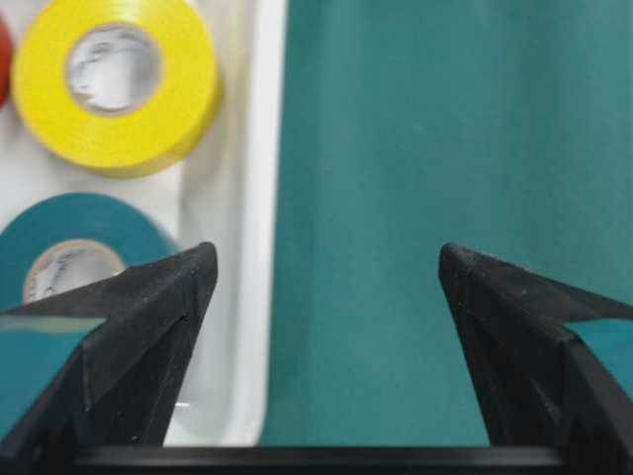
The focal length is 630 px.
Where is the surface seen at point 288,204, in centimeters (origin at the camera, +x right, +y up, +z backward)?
(-0.7, 1.1, -24.1)

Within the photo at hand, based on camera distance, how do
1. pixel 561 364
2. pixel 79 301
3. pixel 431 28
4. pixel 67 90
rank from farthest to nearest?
pixel 431 28 > pixel 67 90 > pixel 79 301 > pixel 561 364

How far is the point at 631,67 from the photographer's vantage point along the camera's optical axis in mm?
248

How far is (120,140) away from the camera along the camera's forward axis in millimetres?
228

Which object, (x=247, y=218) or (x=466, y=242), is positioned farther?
(x=466, y=242)

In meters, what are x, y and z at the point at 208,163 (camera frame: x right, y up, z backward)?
(-0.038, 0.027, -0.245)

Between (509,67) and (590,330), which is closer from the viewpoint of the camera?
(590,330)

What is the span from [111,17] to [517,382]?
193mm

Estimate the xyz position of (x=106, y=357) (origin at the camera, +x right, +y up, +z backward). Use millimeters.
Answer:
(-33, -21, -104)

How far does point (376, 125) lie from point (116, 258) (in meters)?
0.110

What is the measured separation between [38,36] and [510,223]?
19.1cm

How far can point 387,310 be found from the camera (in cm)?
23.5

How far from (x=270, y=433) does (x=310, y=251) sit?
0.223 feet

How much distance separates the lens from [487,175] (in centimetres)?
24.3

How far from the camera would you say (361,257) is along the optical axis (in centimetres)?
23.8

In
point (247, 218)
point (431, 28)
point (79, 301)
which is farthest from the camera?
point (431, 28)

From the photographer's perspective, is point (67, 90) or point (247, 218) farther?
point (67, 90)

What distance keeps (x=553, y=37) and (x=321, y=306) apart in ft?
0.465

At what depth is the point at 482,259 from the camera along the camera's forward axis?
5.60 inches

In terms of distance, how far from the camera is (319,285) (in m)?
0.237

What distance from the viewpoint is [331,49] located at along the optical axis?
0.252 m

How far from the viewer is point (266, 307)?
0.197 meters

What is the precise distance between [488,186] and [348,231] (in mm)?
56
